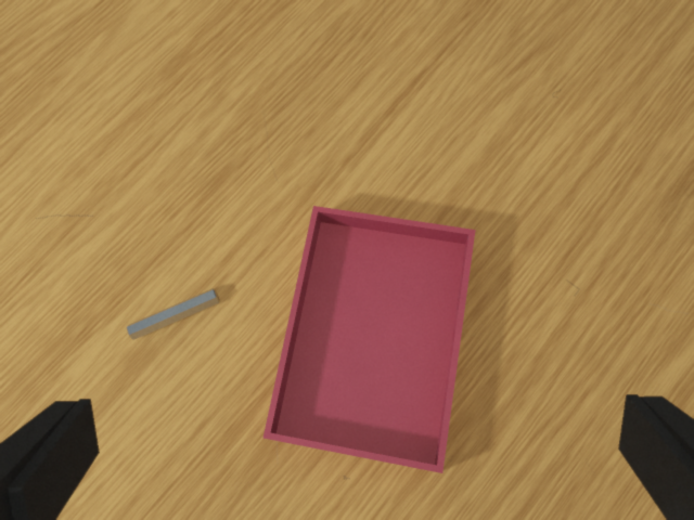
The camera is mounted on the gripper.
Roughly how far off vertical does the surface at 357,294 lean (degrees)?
90
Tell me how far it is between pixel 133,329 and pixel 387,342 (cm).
9.3
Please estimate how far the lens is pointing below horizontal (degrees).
72
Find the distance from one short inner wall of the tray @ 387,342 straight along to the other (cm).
8.0
